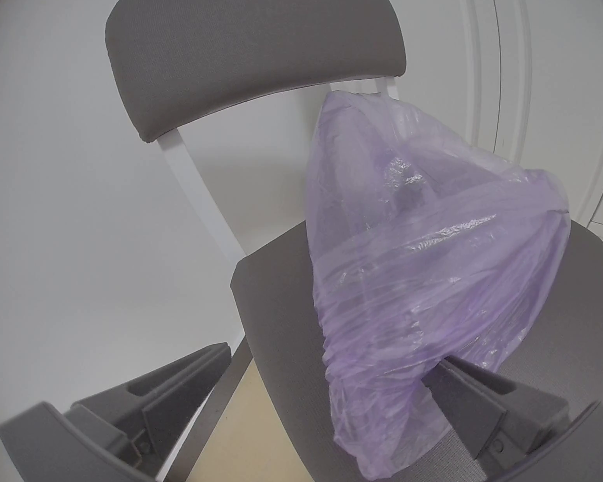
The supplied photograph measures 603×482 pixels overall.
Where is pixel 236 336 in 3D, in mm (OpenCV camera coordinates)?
(-186, 268, 524)

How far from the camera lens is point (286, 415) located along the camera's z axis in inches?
4.59

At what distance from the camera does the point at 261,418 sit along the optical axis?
17.48 inches

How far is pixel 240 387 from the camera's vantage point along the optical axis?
52.7 cm

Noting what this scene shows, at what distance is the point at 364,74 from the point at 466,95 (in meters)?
0.30

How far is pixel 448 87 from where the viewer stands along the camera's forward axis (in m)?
0.31

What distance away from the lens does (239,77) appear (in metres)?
0.16

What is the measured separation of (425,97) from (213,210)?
494mm

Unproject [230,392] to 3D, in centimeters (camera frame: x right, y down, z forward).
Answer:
(-22.7, 45.8, 51.0)

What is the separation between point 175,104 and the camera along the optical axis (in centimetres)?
14.9

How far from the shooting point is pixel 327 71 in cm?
19.2

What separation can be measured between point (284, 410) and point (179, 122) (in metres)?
0.26

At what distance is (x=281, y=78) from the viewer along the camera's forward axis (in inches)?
6.94

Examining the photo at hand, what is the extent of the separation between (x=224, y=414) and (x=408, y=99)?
99.3cm

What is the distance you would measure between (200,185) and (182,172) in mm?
25

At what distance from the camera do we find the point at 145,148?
0.964ft

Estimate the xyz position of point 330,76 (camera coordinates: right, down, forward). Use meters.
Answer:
(0.031, -0.196, 0.200)
